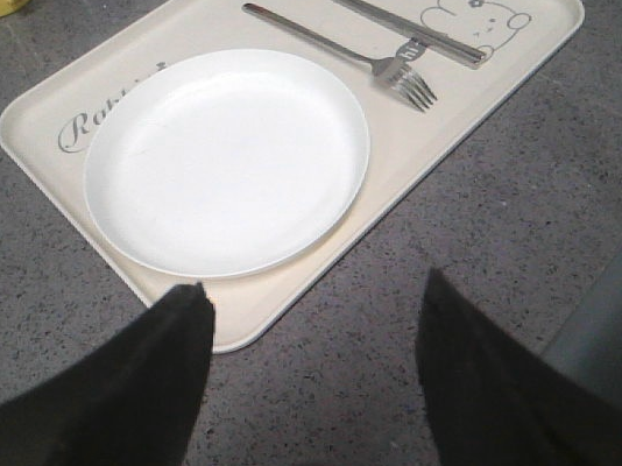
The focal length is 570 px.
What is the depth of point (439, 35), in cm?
43.5
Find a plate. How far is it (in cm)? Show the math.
Pixel: (227, 162)
Edge pixels: (85, 192), (369, 135)
Size in pixels = sqrt((369 - 85)**2 + (192 - 135)**2) = 290 px
Actual size ~ 18.1 cm
Depth = focal length * actual size / size in pixels = 570 * 18.1 / 290 = 35.6 cm
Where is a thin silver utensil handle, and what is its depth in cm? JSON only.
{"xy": [452, 48], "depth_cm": 42.4}
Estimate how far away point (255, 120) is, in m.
0.399
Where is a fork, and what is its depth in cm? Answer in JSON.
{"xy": [393, 73], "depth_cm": 39.7}
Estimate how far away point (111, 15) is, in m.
0.492
